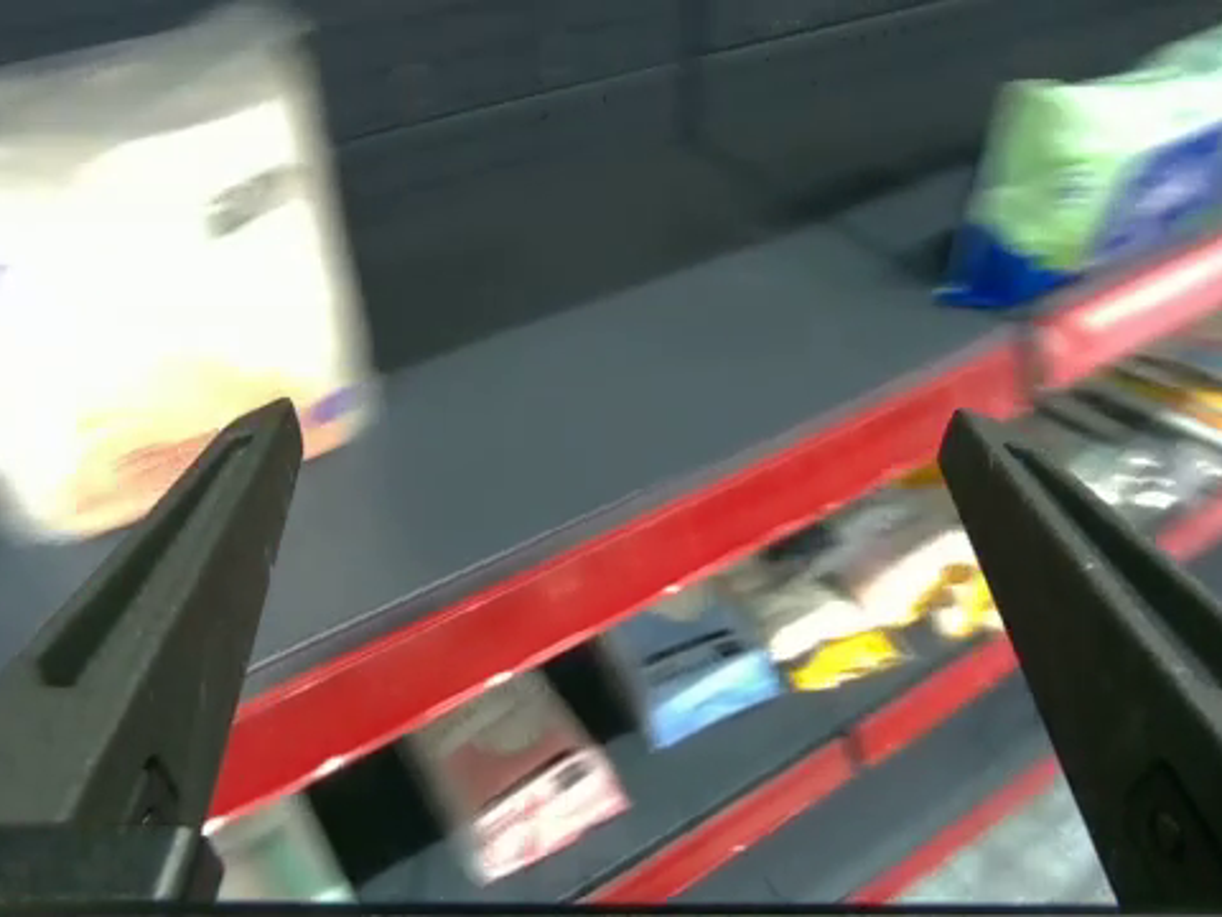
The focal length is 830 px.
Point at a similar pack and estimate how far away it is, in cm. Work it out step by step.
Pixel: (82, 281)
Endpoints: (14, 68), (109, 527)
Apparent size = sqrt((109 - 14)**2 + (527 - 68)**2) = 469 px
Actual size ~ 17.6 cm
Distance = focal length * actual size / apparent size = 830 * 17.6 / 469 = 31.1 cm
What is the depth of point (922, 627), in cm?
78.5
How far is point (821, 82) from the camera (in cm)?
67.4
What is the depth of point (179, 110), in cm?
27.5
